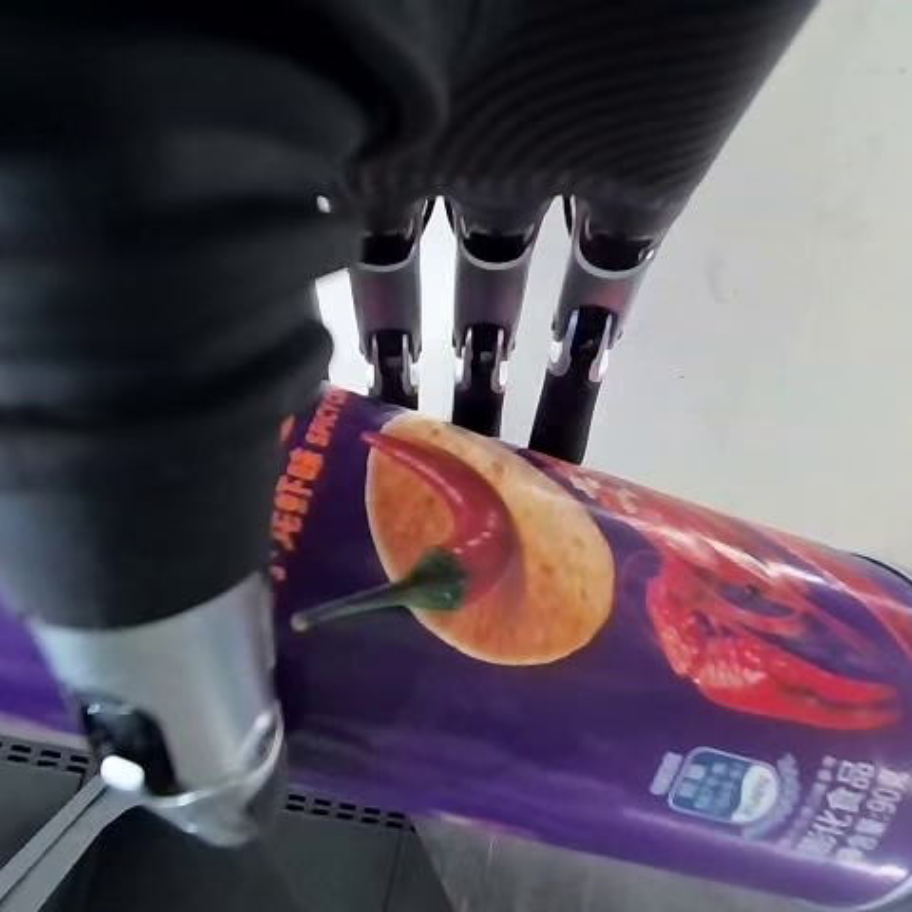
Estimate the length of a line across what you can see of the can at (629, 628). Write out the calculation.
Physical size ≈ 6.1 cm
Endpoints: (567, 847), (667, 496)
Size in pixels = √((667 − 567)² + (847 − 496)²) = 365 px
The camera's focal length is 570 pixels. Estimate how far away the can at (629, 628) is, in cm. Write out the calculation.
Depth = focal length × physical size / size in pixels = 570 × 6.1 / 365 = 9.5 cm
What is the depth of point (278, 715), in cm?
7.7
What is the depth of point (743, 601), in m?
0.095
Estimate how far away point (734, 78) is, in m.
0.063
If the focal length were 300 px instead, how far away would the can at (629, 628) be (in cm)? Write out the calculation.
Depth = focal length × physical size / size in pixels = 300 × 6.1 / 365 = 5.0 cm
